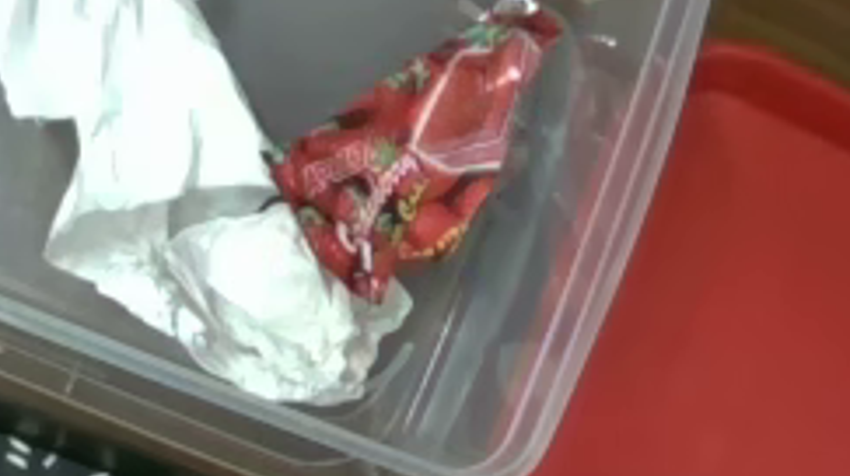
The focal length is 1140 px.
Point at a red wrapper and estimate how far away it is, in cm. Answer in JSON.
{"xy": [386, 183], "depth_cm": 35.4}
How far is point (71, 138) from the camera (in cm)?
35.9
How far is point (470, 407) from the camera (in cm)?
36.9
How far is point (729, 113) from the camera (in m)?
0.41
